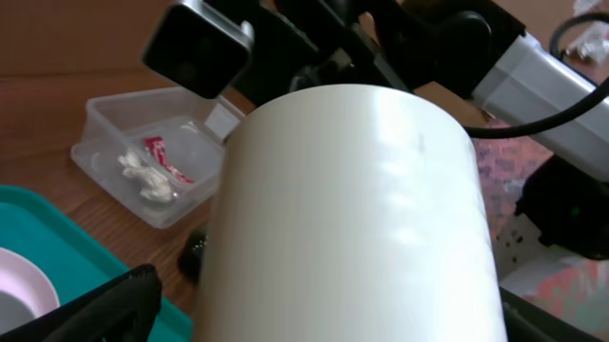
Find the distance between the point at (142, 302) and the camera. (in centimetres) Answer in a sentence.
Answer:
That's 8.5 centimetres.
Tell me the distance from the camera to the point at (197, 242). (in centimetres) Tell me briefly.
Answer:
46.1 centimetres from the camera.
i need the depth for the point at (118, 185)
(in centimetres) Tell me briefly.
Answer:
Somewhere near 46.5 centimetres.
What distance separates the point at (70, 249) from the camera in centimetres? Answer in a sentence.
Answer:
Its depth is about 36.3 centimetres.
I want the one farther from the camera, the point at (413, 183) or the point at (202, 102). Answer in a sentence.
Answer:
The more distant is the point at (202, 102).
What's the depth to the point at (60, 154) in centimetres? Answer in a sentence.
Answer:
I'd say 45.1 centimetres.
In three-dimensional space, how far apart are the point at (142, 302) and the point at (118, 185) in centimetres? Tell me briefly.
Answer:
Somewhere around 44.9 centimetres.
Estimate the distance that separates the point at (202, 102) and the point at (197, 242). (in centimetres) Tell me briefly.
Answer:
Best guess: 35.9 centimetres.
